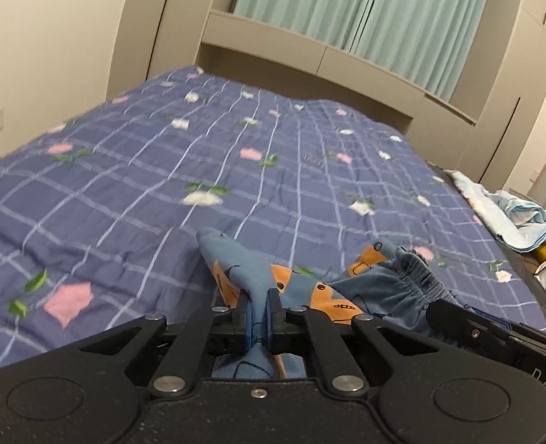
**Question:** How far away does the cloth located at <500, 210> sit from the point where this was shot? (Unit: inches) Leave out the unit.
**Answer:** 40.3

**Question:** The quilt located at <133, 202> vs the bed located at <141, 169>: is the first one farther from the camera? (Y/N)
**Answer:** N

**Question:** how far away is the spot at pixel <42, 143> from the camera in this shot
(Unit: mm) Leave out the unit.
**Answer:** 383

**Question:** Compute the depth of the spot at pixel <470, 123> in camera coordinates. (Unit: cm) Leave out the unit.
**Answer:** 174.0

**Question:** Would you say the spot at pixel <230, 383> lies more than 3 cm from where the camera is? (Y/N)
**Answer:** Y

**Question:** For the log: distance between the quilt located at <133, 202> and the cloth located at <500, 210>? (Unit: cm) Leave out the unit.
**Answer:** 131.9

